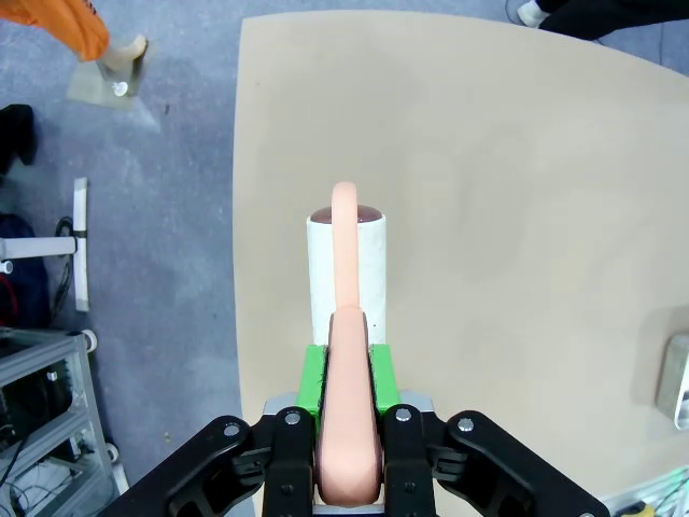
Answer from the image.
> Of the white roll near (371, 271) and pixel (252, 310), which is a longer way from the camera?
Between the white roll near (371, 271) and pixel (252, 310), the one lying at greater depth is pixel (252, 310).
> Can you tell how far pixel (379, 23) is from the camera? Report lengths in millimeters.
Pixel (379, 23) is at a depth of 359 mm.
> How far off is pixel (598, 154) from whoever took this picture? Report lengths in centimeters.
The distance from the camera to pixel (598, 154) is 36.4 cm.
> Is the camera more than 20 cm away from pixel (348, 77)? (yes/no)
Yes.
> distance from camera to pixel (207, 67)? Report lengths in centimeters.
The distance between the lens and pixel (207, 67) is 122.6 cm.
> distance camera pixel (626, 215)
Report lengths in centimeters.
From the lens, pixel (626, 215) is about 36.8 cm away.
